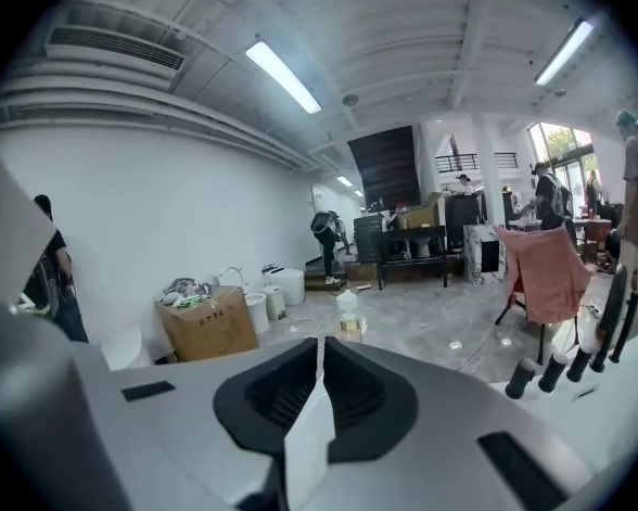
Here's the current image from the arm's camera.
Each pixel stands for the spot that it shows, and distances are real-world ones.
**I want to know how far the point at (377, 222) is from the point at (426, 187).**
Roughly 1.56 m.

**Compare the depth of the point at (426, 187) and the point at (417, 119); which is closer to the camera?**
The point at (417, 119).

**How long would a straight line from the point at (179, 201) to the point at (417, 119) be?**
Roughly 3.69 m.

